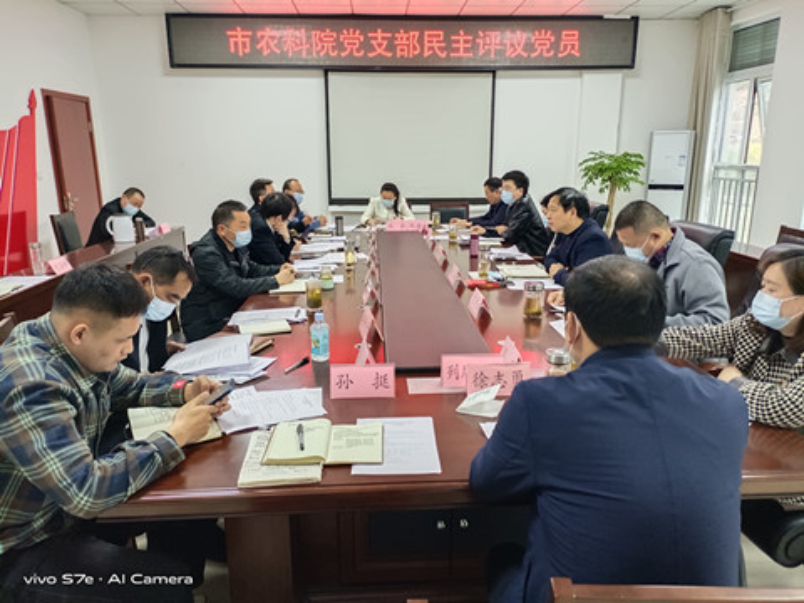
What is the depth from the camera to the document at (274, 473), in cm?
145.4
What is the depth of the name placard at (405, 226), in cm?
558.5
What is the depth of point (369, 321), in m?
2.38
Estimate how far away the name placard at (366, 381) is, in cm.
181.2
